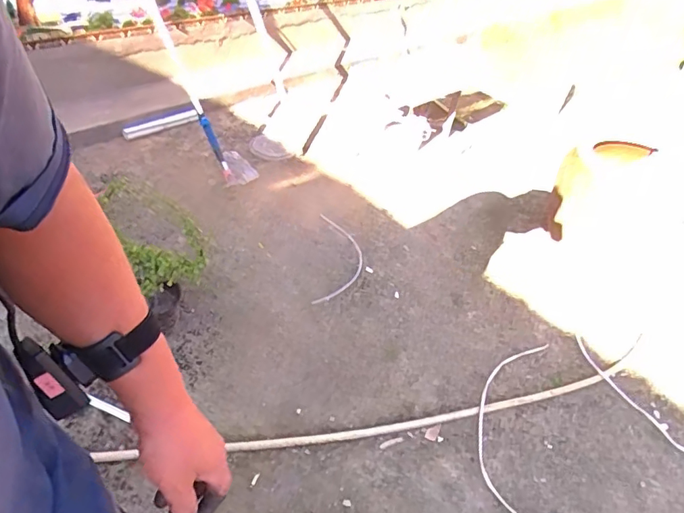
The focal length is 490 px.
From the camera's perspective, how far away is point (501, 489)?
4.044ft

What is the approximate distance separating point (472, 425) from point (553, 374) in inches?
12.67

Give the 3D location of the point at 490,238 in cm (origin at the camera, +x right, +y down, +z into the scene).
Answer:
(56.9, -6.9, 189.5)

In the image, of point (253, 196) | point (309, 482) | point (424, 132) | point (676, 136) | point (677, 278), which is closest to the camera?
point (309, 482)

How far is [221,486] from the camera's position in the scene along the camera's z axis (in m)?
0.484

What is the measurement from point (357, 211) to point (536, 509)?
1.234 m

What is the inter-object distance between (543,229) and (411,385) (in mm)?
807

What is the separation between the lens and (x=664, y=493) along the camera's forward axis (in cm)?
124.2

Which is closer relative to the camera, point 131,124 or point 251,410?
point 251,410

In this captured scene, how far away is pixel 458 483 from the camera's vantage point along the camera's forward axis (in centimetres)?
123.9

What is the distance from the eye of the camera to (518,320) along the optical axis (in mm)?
1620

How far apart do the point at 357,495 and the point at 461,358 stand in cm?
52.8

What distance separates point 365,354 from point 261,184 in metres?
1.043

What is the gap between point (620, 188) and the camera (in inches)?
63.00

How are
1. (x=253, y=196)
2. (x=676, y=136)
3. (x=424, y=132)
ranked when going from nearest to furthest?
(x=676, y=136) → (x=253, y=196) → (x=424, y=132)

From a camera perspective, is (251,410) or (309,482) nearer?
(309,482)

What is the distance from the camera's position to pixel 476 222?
6.611 feet

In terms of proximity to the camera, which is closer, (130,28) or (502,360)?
(502,360)

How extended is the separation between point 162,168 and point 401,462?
163.4 cm

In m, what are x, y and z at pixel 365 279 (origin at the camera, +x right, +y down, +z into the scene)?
(0.084, 0.084, 1.778)

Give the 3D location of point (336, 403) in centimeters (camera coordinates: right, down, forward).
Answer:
(-1.6, 41.4, 139.4)

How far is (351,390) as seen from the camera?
142.4 centimetres

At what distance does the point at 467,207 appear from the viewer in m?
2.092
